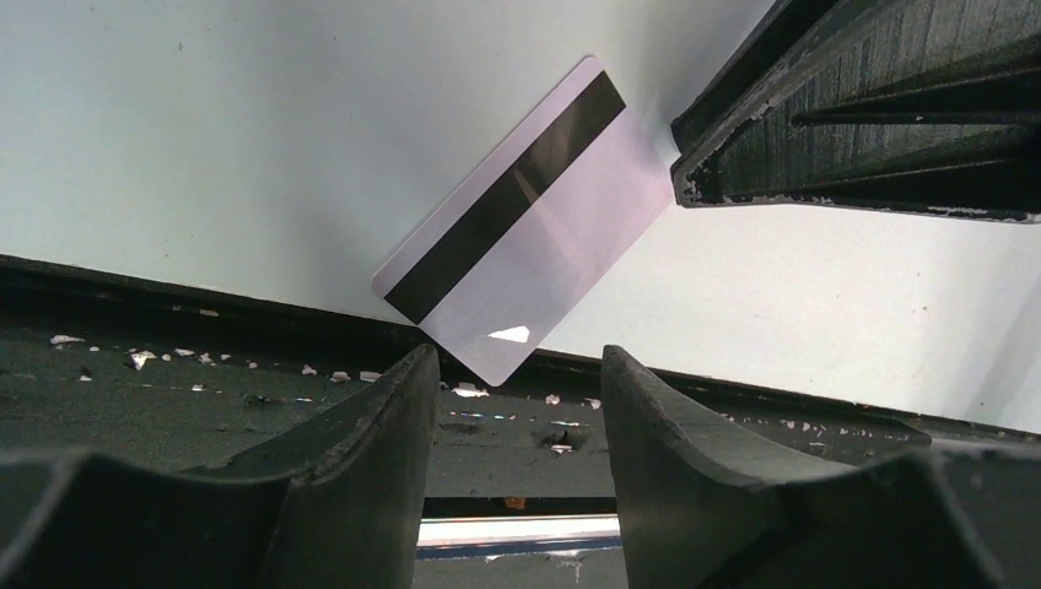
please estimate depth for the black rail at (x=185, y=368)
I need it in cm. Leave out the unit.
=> 12.2
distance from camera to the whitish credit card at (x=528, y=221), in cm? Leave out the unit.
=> 14.9
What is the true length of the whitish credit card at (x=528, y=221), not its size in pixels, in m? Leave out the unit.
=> 0.087
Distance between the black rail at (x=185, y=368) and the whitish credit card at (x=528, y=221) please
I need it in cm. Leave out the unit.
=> 9.3
